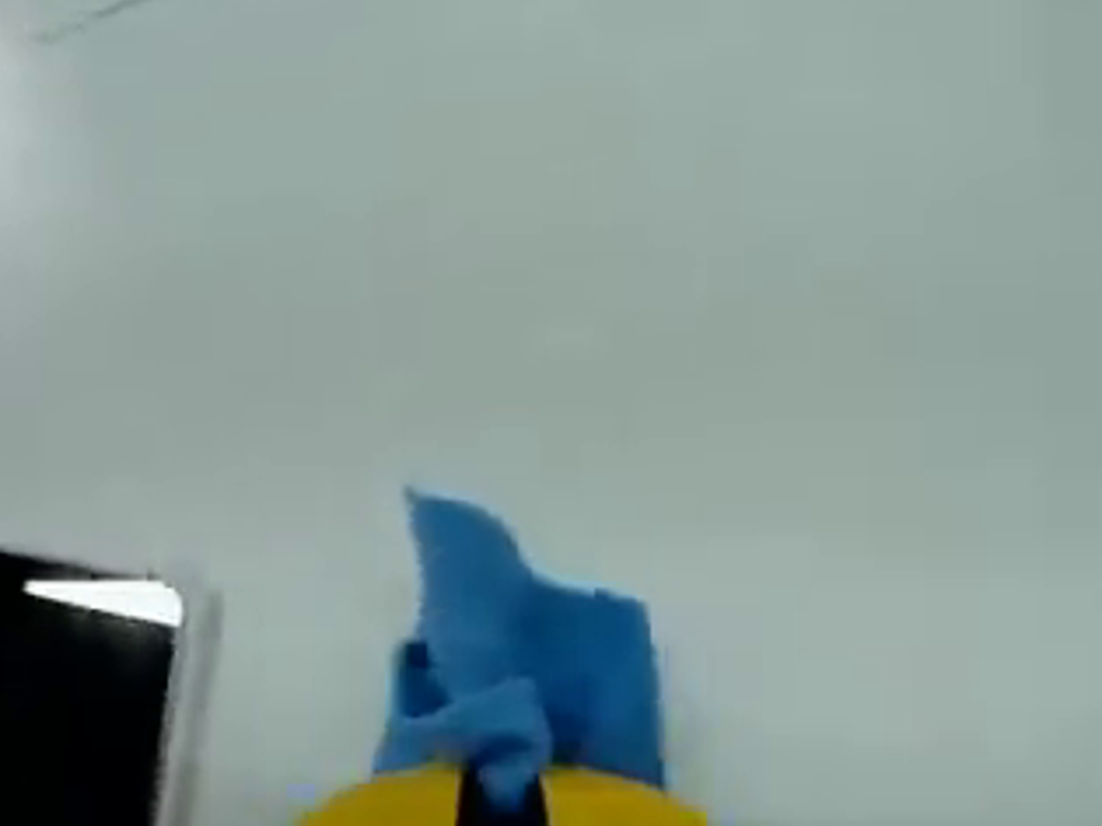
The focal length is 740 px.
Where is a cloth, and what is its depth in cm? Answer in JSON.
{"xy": [523, 673], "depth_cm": 11.3}
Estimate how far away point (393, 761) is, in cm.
10.6
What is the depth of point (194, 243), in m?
0.26
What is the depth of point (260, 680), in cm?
18.0
